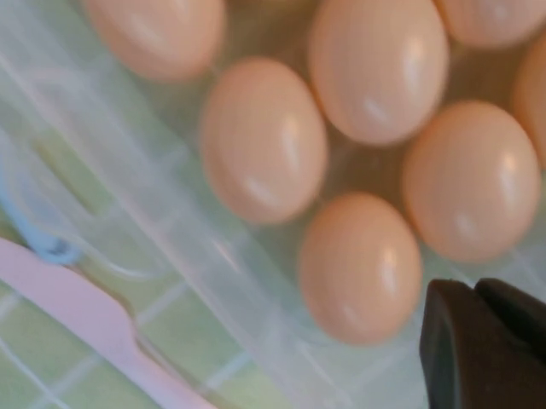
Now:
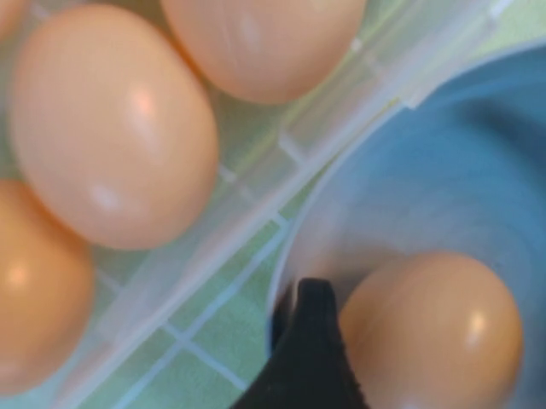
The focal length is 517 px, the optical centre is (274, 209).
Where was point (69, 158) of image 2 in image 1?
[470, 197]
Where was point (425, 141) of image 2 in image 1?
out of view
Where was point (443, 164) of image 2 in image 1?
out of view
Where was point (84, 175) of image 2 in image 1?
[477, 209]
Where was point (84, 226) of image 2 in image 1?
[453, 240]
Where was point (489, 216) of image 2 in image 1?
out of view
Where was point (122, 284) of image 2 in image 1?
hidden
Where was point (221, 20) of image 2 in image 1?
out of view
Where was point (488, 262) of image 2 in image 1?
out of view
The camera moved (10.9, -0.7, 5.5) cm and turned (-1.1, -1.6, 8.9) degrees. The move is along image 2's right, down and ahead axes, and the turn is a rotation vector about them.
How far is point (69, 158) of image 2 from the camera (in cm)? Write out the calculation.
Match in image 1: (470, 197)
Lens distortion: small
With the camera's turn undone = (470, 197) rotated by (1.1, 1.6, -8.9) degrees = (482, 155)
Disparity in x = 482 - 69 = 413 px
Pixels from centre = 482 - 274 = 208 px
Depth = (focal length * move right - pixels from centre * move ahead) / disparity = (517 * 10.9 - 208 * 5.5) / 413 = (5635.3 - 1144) / 413 = 4491.3 / 413 = 10.9 cm
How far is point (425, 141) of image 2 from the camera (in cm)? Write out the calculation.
Match in image 1: out of view, so can't triangulate
Estimated depth ≈ 14.8 cm
